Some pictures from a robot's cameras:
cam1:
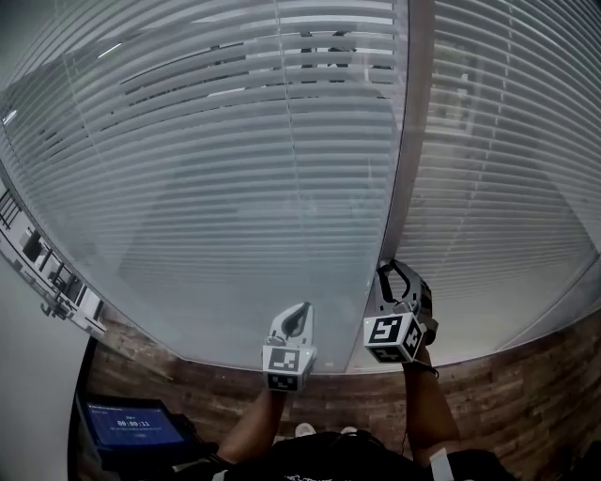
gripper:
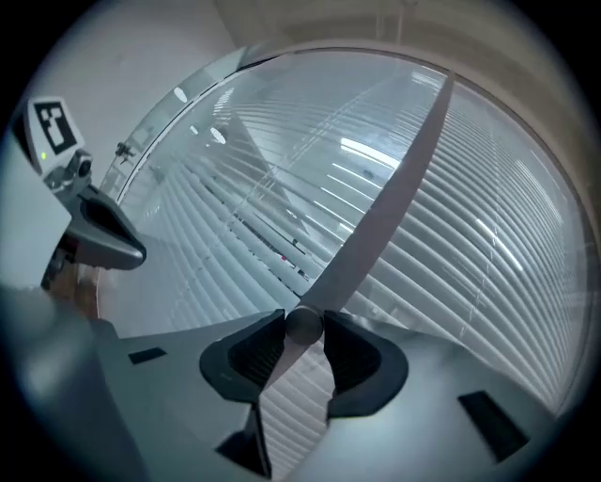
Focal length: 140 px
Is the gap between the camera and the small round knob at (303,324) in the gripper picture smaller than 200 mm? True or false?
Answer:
True
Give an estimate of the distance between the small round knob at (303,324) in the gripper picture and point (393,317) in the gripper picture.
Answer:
87 mm
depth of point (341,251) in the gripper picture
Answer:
125 mm
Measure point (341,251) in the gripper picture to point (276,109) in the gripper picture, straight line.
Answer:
356 mm
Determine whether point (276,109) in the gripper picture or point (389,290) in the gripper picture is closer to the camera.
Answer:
Point (389,290) in the gripper picture
